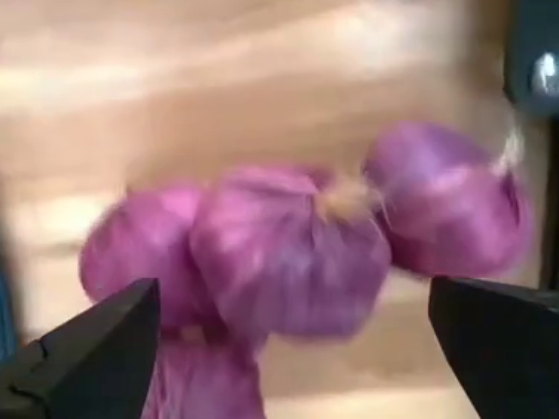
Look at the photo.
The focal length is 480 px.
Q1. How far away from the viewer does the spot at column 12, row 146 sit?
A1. Looks like 16.2 cm.

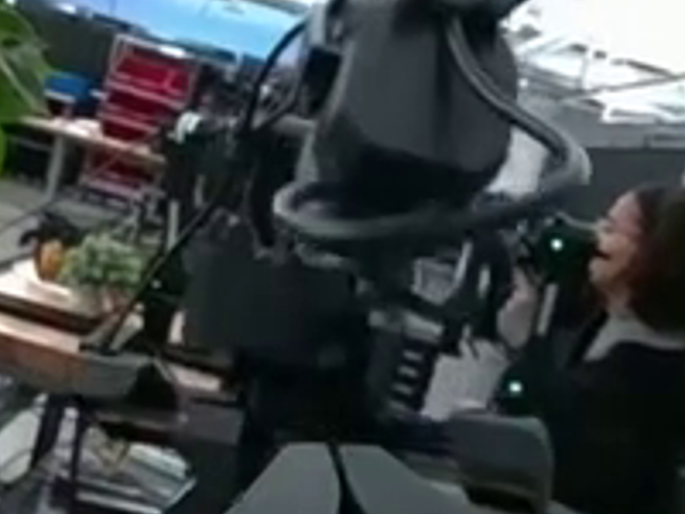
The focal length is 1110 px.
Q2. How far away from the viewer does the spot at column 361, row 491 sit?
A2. Looks like 9.1 cm.

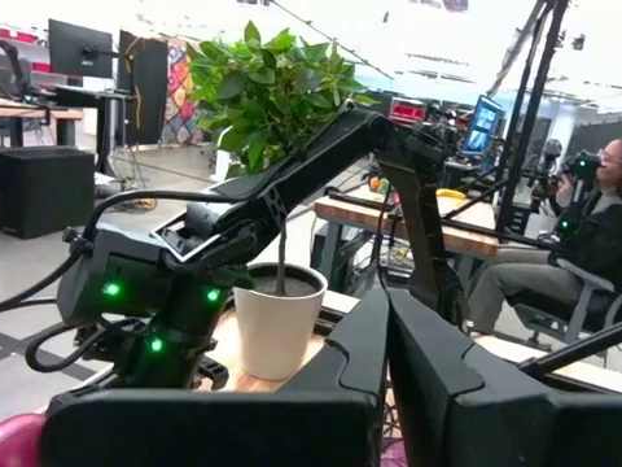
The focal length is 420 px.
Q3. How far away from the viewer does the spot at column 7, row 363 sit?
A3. Looks like 195.2 cm.

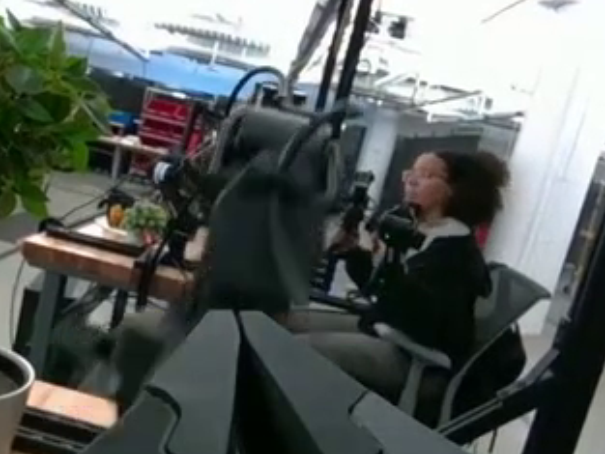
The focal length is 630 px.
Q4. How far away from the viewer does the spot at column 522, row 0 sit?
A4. Looks like 524.6 cm.

